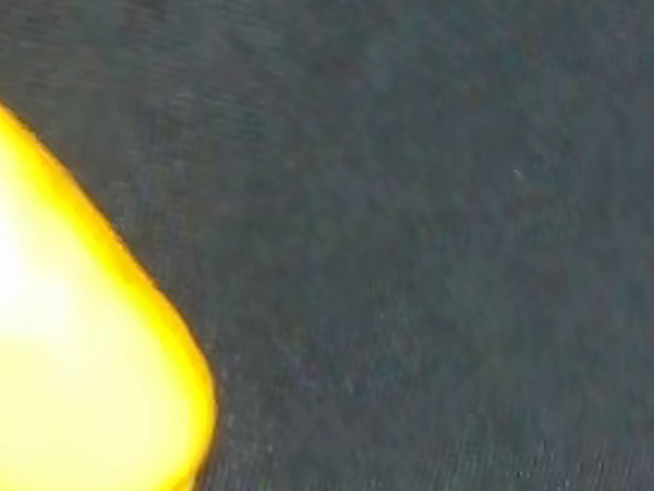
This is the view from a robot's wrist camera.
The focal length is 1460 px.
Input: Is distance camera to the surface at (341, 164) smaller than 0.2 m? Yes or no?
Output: No
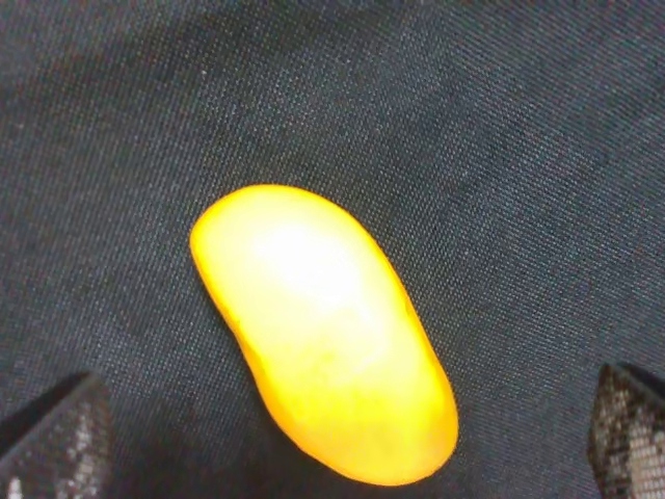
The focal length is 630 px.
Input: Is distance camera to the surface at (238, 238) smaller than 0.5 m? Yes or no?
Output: Yes
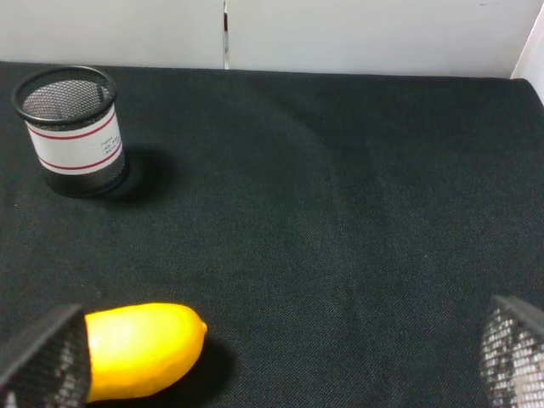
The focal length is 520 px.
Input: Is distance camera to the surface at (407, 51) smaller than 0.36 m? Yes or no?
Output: No
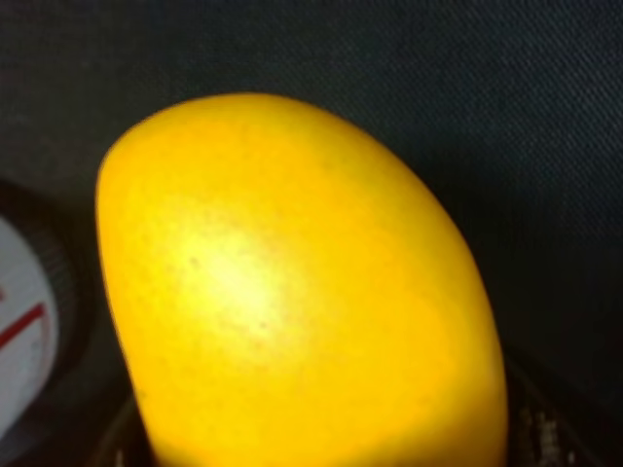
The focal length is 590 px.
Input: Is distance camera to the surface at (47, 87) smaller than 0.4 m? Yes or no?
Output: Yes
